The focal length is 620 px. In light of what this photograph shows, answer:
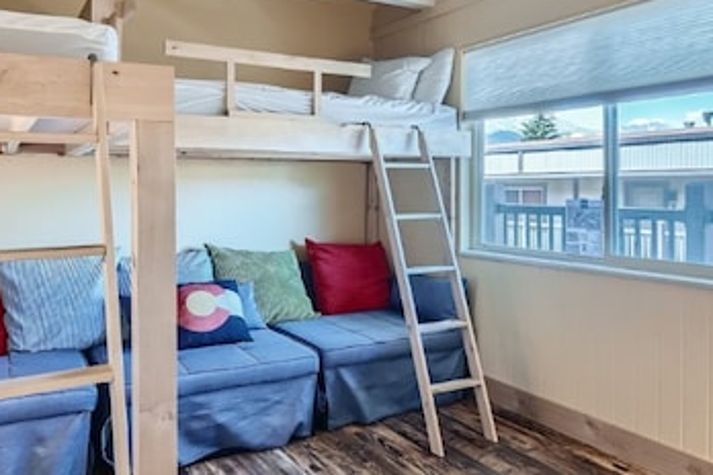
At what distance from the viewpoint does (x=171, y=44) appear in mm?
2813

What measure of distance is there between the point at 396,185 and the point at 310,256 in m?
0.77

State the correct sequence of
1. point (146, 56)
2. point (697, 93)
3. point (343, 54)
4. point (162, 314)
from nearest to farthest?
1. point (162, 314)
2. point (697, 93)
3. point (146, 56)
4. point (343, 54)

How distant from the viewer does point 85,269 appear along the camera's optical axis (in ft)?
10.7

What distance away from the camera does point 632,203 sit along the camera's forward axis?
3002 mm

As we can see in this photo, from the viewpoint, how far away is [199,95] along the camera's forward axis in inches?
113

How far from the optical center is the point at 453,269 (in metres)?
3.45

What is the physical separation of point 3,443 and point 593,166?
2.92 metres

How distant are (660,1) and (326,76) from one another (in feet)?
7.46

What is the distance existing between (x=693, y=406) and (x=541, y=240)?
111 centimetres

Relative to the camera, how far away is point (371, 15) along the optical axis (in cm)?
458

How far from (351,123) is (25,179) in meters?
1.84

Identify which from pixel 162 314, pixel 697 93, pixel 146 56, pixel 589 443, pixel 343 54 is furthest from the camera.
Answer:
pixel 343 54

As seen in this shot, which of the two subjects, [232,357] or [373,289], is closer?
[232,357]

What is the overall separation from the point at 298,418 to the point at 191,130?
4.94 ft

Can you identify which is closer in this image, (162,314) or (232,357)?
(162,314)

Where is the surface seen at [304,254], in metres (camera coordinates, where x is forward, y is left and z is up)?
(4.31, 0.37, -0.11)

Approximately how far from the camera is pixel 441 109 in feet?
12.3

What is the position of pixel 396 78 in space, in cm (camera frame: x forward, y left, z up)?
(387, -25, 101)

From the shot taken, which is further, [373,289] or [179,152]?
[373,289]

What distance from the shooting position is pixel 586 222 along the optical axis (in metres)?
3.22

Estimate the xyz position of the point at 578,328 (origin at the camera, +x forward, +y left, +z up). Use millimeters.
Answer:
(3176, -1100, -443)

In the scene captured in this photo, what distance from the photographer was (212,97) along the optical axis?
9.51 feet
